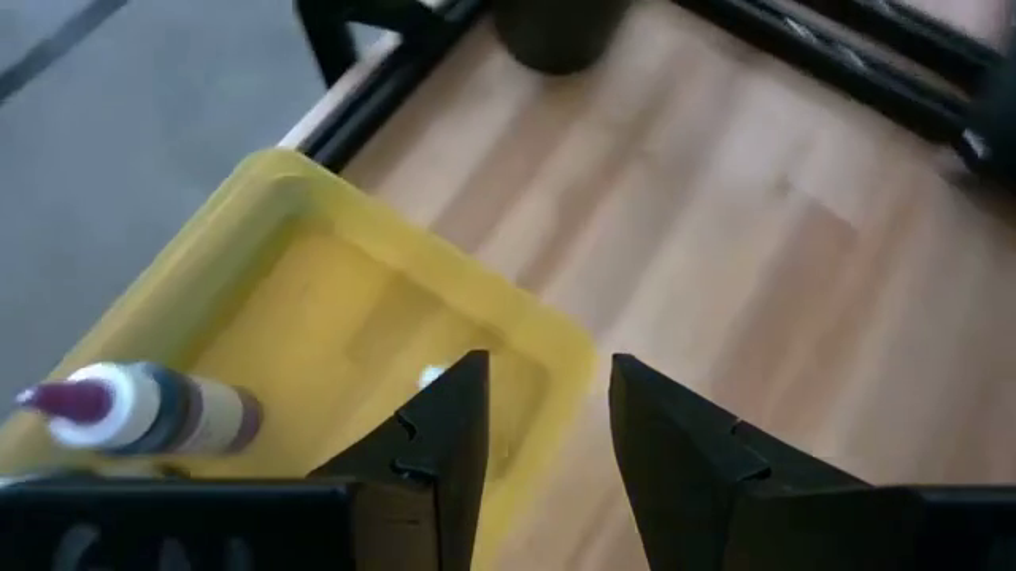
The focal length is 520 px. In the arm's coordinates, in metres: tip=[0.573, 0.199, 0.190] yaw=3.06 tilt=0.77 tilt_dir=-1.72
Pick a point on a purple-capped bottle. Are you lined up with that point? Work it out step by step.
Purple-capped bottle: pixel (135, 411)
Going straight down, the gripper lands at: (514, 460)
Gap right in the image ≈ -0.134 m
Gap up in the image ≈ 0.006 m
Image right, in the arm's axes = (cos(yaw), sin(yaw)) = (cos(3.06), sin(3.06)) = (-0.997, 0.082)
Image up, in the arm's axes = (-sin(yaw), cos(yaw)) = (-0.082, -0.997)
Move = gap right · image right + gap up · image up = -0.134 · (-0.997, 0.082) + 0.006 · (-0.082, -0.997) = (0.133, -0.017) m
Target = tip + move = (0.573, 0.199) + (0.133, -0.017) = (0.706, 0.182) m
Length of the move = √(0.133² + (-0.017)²) = 0.134 m
Lined up (within 0.02 m)? 0.134 ≥ 0.02, so no
